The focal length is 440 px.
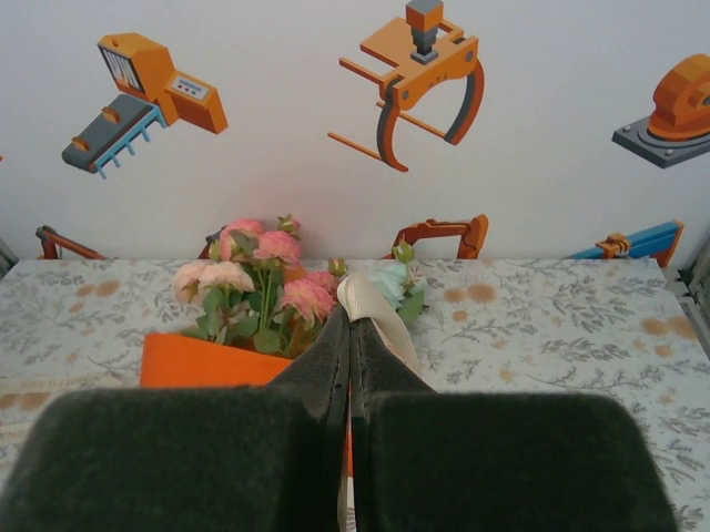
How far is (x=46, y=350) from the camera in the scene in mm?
653

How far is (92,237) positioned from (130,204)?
133mm

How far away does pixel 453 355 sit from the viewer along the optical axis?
574 millimetres

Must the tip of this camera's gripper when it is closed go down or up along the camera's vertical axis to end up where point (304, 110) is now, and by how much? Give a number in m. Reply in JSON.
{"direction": "up", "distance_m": 0.220}

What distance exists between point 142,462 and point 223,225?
0.728m

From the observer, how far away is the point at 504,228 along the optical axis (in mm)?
657

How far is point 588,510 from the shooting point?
0.029 metres

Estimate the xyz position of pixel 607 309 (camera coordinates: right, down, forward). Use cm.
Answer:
(34.6, 6.3, 59.9)

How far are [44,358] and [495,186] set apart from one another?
70.3 centimetres

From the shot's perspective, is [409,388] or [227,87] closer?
[409,388]

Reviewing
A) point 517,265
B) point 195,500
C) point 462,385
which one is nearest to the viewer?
point 195,500

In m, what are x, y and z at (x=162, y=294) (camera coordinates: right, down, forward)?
(-0.319, 0.049, 0.712)

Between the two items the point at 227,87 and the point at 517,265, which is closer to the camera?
the point at 227,87

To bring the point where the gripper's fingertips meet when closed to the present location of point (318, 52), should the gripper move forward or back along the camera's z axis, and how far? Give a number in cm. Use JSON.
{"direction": "forward", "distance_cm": 36.6}

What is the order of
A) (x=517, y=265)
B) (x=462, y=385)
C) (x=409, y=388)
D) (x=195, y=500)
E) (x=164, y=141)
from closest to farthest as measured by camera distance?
(x=195, y=500) < (x=409, y=388) < (x=462, y=385) < (x=164, y=141) < (x=517, y=265)

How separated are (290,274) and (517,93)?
0.380 meters

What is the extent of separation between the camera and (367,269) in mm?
704

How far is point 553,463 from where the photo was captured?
0.031 m

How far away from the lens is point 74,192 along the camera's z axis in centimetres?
71.6

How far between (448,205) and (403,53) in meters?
0.225

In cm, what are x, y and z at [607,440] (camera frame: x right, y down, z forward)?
(1.9, 1.3, 3.2)

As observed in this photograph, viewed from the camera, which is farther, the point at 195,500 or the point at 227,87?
the point at 227,87

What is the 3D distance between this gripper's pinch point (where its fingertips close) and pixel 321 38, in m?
0.455

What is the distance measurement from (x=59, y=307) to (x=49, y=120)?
0.981ft

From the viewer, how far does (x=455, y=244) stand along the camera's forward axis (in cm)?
68.9

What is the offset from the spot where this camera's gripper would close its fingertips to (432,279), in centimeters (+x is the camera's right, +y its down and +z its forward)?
(11.7, 0.5, 52.3)

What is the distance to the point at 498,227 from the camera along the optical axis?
2.156ft
